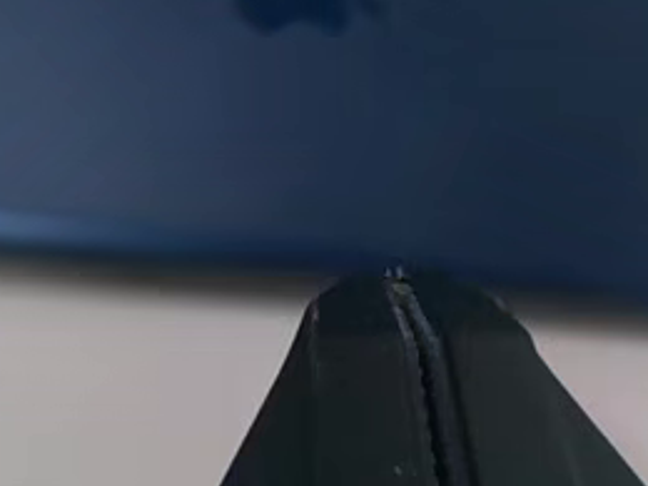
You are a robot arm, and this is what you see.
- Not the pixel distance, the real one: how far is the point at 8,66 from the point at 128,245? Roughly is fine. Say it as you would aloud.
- one inch
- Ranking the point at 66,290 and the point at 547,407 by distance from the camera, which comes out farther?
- the point at 66,290
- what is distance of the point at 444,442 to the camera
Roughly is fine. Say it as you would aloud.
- three inches
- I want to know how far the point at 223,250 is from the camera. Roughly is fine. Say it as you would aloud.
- five inches
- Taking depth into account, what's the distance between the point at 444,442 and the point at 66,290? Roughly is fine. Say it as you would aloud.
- three inches
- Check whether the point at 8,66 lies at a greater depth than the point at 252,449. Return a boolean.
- true
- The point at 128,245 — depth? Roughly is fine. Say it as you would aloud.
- five inches
